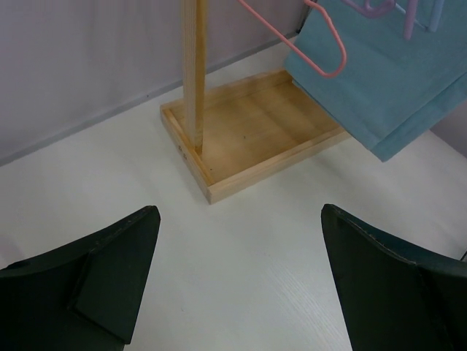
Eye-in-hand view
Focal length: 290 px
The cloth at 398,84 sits 40.2 centimeters from the gripper's fingertips.
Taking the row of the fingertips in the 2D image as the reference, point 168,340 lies below it.
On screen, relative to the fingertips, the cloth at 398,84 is higher.
